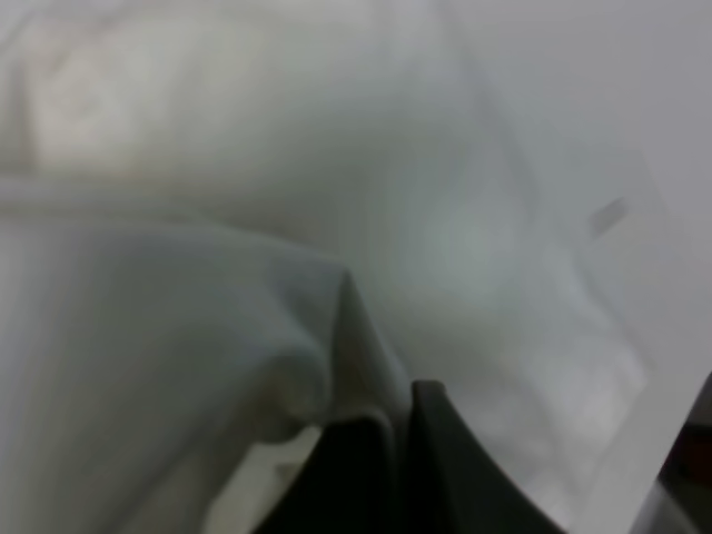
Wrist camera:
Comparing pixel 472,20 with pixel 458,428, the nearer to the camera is pixel 458,428.
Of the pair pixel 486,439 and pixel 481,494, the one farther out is pixel 486,439.
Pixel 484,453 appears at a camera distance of 97 mm.
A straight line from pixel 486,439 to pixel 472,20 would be 158 mm long.
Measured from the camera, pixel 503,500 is 85 mm away.
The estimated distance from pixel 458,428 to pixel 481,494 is 17 mm.
